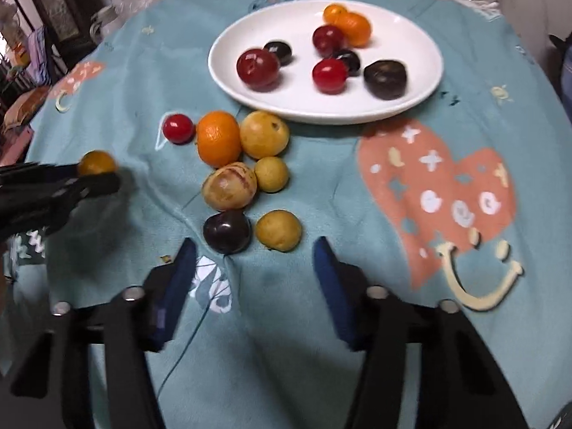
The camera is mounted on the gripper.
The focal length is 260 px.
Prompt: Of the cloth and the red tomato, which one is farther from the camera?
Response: the red tomato

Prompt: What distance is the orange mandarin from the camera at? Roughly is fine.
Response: 7 inches

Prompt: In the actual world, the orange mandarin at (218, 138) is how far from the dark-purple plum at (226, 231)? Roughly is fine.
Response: 3 inches

